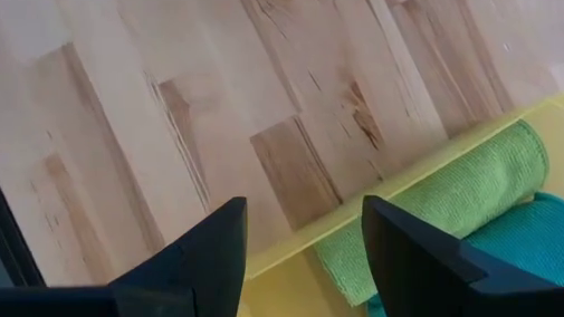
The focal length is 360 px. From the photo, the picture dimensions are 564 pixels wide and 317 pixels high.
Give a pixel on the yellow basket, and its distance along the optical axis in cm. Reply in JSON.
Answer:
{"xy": [279, 299], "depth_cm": 26.3}

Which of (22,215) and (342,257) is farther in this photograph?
(22,215)

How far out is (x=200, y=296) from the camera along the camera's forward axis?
61 millimetres

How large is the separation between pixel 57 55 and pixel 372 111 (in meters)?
0.234

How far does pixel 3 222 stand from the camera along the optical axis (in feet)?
0.845

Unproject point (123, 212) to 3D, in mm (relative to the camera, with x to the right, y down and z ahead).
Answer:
(-116, 40, 261)

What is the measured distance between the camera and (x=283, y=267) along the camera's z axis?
263mm

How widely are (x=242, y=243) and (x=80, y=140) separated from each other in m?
0.217

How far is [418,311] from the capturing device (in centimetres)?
7.5

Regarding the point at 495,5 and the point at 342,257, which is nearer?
the point at 342,257

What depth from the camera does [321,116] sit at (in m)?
0.263

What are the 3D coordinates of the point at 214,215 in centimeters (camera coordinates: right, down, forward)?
(-1.7, 1.4, 9.1)

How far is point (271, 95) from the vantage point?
0.857ft

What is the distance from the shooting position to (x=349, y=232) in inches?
8.62

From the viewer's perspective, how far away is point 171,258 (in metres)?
0.067

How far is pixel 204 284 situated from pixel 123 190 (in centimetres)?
22.2
